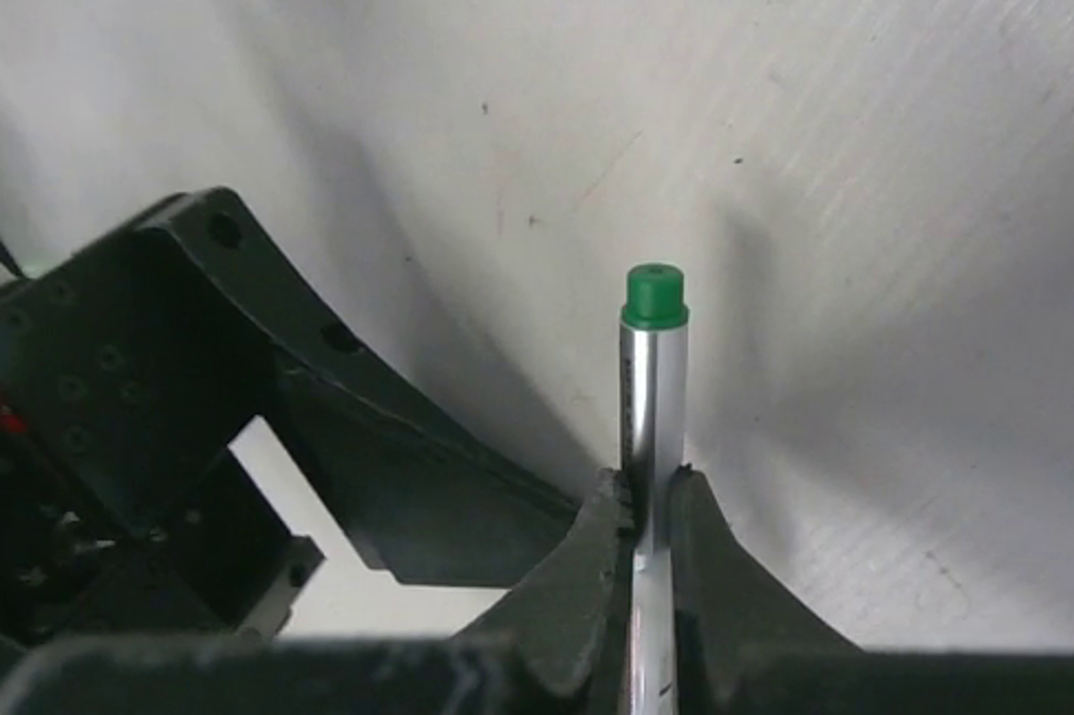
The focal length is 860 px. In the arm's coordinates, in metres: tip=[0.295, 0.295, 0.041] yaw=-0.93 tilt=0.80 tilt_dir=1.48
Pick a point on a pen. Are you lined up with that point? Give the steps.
Pen: pixel (653, 314)
Spot straight below the gripper: (729, 442)
Error right in the image: about 0.004 m
Error up in the image: about 0.033 m
Image right, in the arm's axes = (cos(yaw), sin(yaw)) = (cos(-0.93), sin(-0.93)) = (0.598, -0.802)
Image up, in the arm's axes = (-sin(yaw), cos(yaw)) = (0.802, 0.598)
Move = error right * image right + error up * image up = 0.004 * (0.598, -0.802) + 0.033 * (0.802, 0.598) = (0.029, 0.017) m
Target = tip + move = (0.295, 0.295) + (0.029, 0.017) = (0.324, 0.312) m
Length of the move = sqrt(0.029^2 + 0.017^2) = 0.034 m
Lined up (within 0.02 m)? 0.034 >= 0.02, so no
